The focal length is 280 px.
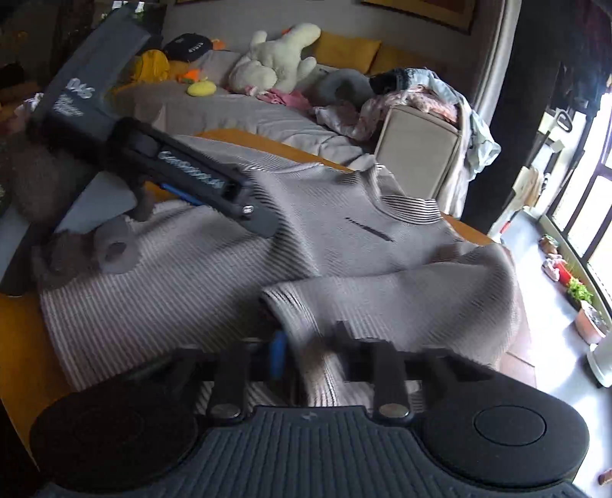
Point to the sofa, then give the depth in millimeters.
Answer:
(267,115), 1071 millimeters

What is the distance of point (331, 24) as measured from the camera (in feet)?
4.428

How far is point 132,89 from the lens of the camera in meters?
1.279

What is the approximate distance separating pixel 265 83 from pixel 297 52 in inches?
10.53

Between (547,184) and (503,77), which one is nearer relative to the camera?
(503,77)

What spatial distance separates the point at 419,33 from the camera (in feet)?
3.872

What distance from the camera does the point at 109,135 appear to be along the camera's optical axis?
0.111 m

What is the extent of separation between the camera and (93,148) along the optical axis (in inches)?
4.34

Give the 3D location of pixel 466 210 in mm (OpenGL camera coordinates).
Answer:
(789, 258, -1272)

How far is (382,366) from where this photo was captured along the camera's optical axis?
7.8 centimetres

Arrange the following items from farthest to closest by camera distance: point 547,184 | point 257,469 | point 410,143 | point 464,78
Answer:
point 547,184 > point 464,78 > point 410,143 > point 257,469

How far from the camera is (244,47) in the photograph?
1.631 m

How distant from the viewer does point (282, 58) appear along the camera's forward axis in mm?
1289

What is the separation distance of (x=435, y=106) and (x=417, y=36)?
932 millimetres

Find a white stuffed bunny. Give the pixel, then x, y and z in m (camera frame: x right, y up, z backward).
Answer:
[273, 63], at (-0.203, 1.112, -1.323)

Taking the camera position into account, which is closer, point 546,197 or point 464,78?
point 464,78

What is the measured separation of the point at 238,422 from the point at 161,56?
7.272ft

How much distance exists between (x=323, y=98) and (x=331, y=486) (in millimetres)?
1551

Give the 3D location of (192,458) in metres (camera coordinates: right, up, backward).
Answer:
(-0.023, -0.039, -0.044)
